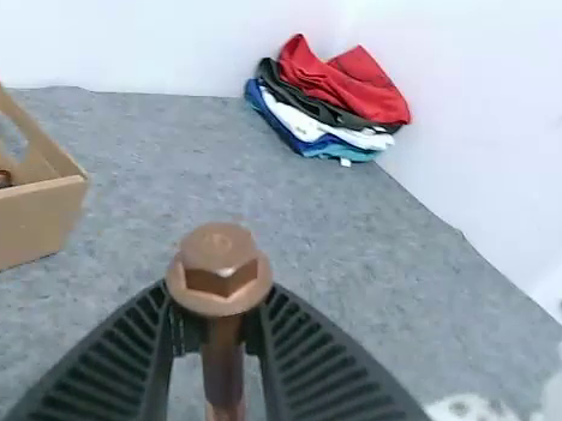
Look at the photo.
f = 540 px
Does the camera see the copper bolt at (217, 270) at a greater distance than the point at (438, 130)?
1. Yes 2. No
2
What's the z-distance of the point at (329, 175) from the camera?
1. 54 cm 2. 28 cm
1
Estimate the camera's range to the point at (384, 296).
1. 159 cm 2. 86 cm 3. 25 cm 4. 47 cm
4
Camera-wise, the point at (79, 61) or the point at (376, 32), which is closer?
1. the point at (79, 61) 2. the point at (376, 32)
1
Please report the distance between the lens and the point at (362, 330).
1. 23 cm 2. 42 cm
2
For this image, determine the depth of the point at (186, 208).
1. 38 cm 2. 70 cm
1
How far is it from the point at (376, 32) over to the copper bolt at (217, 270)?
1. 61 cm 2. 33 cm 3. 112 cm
1
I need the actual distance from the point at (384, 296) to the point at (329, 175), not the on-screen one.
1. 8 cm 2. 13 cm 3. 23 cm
2
